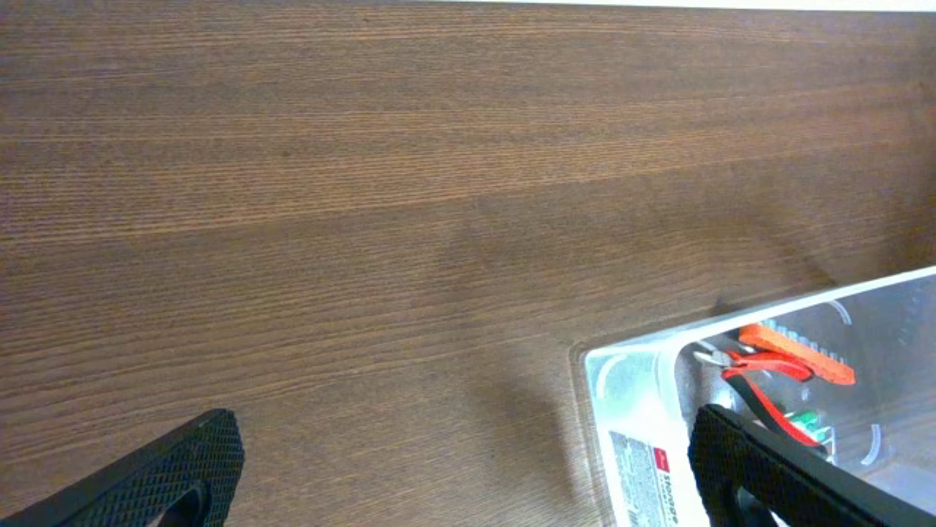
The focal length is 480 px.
Question: After a 8 cm push forward along its pointing axis, is the end effector still shy of the white label? Yes or no?
Answer: Yes

Question: Tell me how to nudge the arm so it's aiming right at the white label. No need to be exact.
Answer: 10 cm to the right / 15 cm down

Question: Where's the pliers relative to the claw, left or right?
Answer: Right

Question: how far forward along the gripper's axis is the pliers relative to the finger tips
No need to be exact.
Answer: Approximately 23 cm

